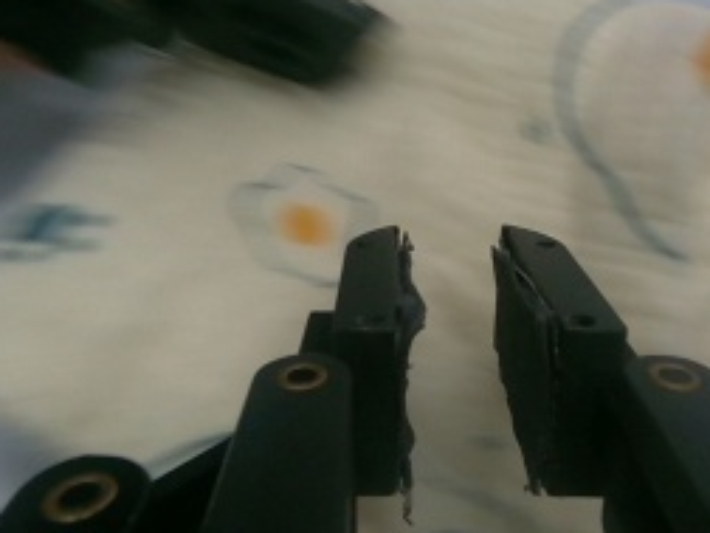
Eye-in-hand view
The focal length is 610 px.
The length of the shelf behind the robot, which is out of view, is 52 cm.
What's farther from the viewpoint: the point at (x=517, y=345) or the fried-egg motif seen at (x=305, y=215)?
the fried-egg motif seen at (x=305, y=215)
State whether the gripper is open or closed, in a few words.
It is open.
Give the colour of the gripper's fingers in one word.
Black
In terms of depth, which comes first from the camera: the point at (x=545, y=266) or the point at (x=683, y=21)?
the point at (x=545, y=266)
Can you see whether the point at (x=108, y=435) or the point at (x=590, y=325) is farther from the camera?
the point at (x=108, y=435)
Which is at less depth: the point at (x=488, y=69) or the point at (x=367, y=435)?
the point at (x=367, y=435)
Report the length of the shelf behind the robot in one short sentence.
The shelf behind the robot is 52 cm long.
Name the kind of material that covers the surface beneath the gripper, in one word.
Fabric
